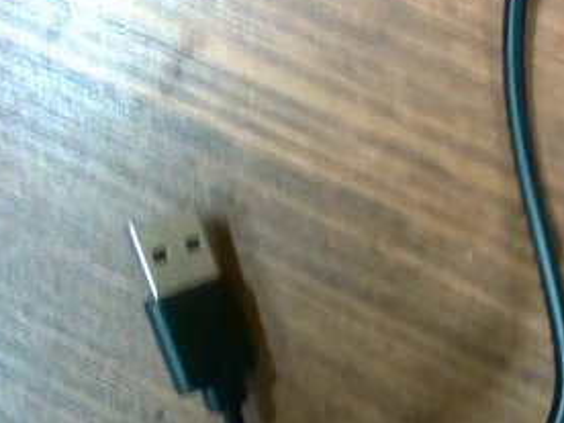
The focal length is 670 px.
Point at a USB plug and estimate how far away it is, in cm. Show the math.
Position in the image: (199, 321)
Edge pixels: (161, 219), (229, 410)
Size in pixels = sqrt((229 - 161)^2 + (410 - 219)^2) = 203 px
Actual size ≈ 3.6 cm
Distance from the camera = focal length * actual size / size in pixels = 670 * 3.6 / 203 = 11.9 cm
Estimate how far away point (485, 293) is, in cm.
11.1
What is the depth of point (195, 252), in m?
0.117
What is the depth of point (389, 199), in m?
0.112
